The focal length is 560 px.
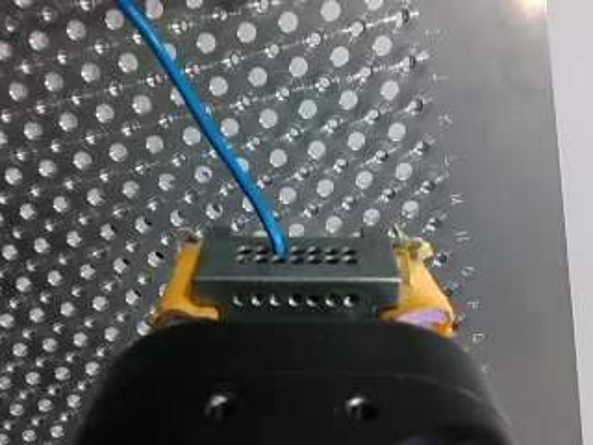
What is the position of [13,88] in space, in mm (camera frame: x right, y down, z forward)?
(-145, -69, 290)

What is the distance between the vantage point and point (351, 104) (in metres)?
0.298

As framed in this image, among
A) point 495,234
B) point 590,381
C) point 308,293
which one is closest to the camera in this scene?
point 308,293

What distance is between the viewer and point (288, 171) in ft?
1.025

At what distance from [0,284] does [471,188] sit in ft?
0.897

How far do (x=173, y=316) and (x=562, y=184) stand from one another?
0.881 ft

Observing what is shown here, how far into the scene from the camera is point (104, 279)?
1.051ft

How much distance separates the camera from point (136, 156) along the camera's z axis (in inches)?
11.70

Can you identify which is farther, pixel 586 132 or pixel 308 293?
pixel 586 132

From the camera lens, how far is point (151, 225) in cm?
31.0

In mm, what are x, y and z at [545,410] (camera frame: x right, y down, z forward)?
(155, 117, 346)

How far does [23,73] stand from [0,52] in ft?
0.044

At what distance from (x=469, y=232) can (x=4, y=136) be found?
0.258 metres

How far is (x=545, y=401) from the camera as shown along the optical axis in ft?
1.127

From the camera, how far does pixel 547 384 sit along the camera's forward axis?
13.37 inches

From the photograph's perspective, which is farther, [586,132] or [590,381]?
[590,381]

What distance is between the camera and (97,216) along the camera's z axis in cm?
30.8

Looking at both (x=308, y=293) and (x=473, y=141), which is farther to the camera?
(x=473, y=141)

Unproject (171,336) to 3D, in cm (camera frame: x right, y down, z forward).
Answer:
(-1.9, 1.8, 8.6)

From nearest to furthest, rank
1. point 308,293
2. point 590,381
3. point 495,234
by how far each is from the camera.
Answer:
point 308,293 < point 495,234 < point 590,381

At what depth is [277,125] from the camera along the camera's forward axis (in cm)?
30.5

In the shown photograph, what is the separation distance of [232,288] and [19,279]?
259 mm

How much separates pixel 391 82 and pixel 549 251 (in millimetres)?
130
